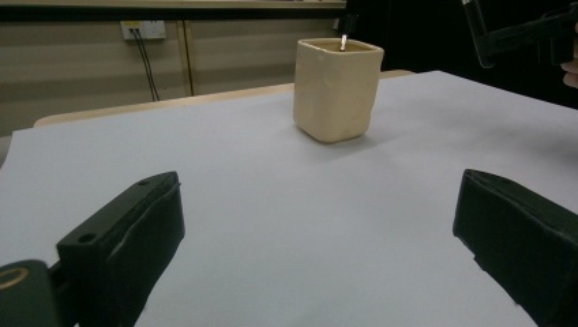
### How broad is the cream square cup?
9.6 cm

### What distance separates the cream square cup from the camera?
31.0 cm

